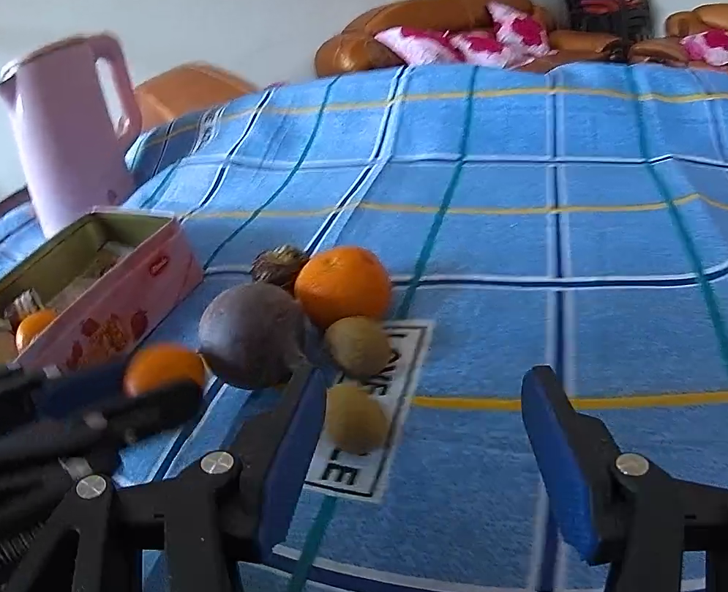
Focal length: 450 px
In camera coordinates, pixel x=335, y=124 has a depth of 422 millimetres.
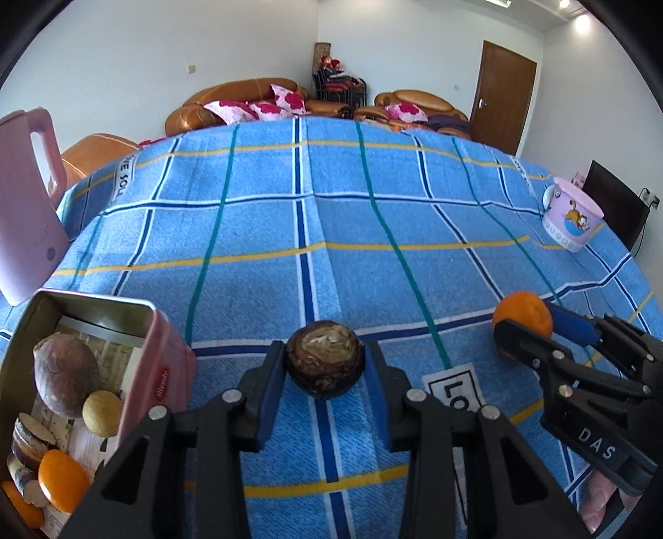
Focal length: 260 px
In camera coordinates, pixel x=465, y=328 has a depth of 151 millimetres.
